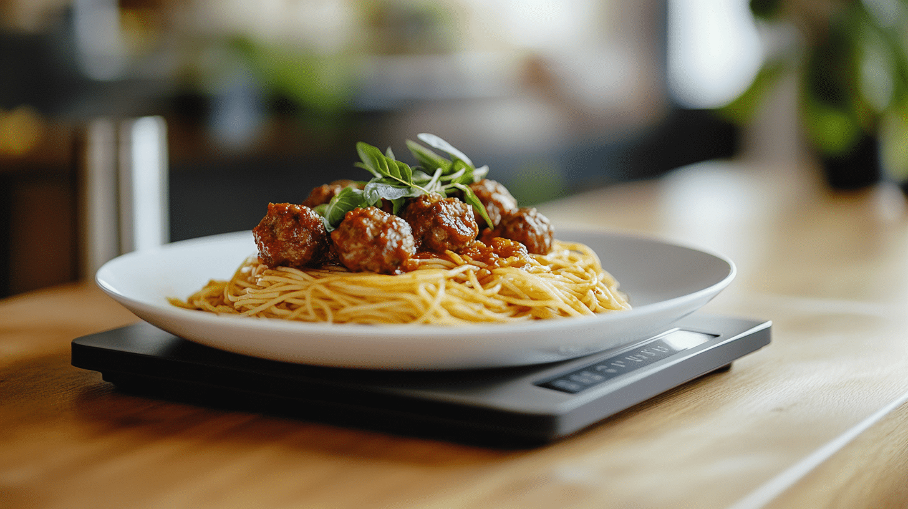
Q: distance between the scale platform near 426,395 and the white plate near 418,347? approx 2.2 centimeters
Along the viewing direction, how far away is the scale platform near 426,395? 48.2 centimeters.
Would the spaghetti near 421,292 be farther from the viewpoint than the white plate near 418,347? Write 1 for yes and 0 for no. 1
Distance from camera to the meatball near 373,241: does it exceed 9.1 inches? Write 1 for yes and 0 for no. 1
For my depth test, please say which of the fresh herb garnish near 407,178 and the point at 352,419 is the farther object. Farther: the fresh herb garnish near 407,178
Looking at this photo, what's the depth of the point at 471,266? 60.2 centimeters, roughly.
